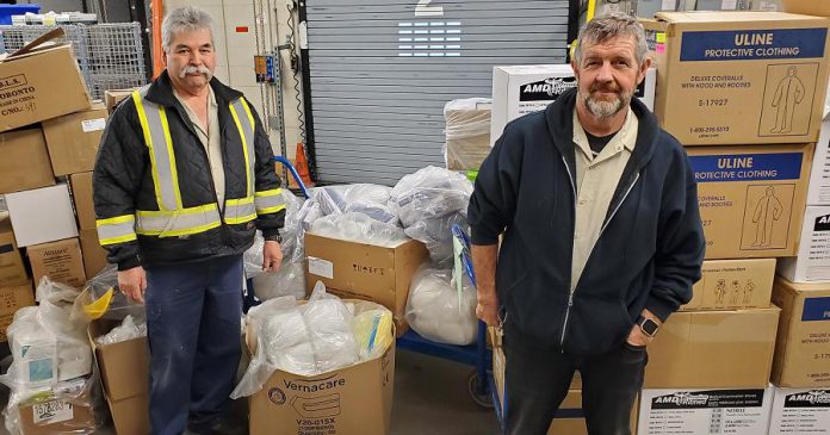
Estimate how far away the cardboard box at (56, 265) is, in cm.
287.5
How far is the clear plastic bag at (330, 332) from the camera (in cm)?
239.5
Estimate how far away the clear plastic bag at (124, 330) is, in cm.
248.2
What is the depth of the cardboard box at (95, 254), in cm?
294.9
